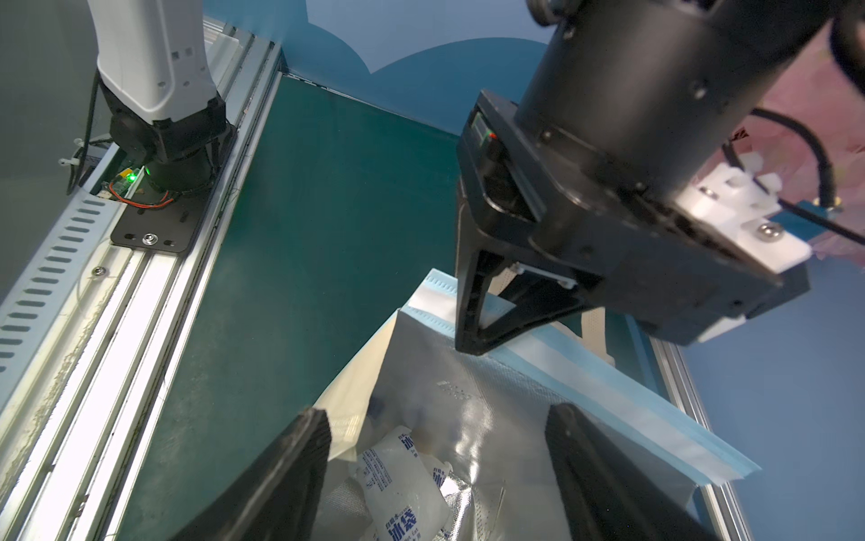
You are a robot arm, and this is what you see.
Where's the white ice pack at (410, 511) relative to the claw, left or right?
left
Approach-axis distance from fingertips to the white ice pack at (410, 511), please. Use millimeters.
88
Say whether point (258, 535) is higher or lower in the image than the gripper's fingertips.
lower
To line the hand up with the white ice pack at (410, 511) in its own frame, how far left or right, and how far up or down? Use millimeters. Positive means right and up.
[-22, -235]
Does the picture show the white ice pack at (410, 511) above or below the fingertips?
below
